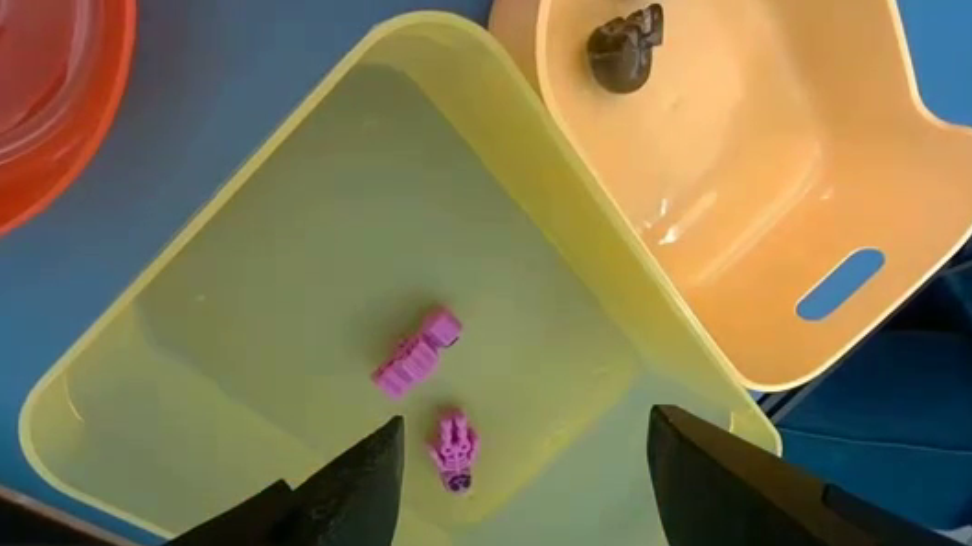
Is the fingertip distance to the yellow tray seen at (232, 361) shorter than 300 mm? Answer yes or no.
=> Yes.
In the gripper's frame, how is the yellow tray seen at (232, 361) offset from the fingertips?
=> 83 mm to the left, 20 mm down, 81 mm forward.
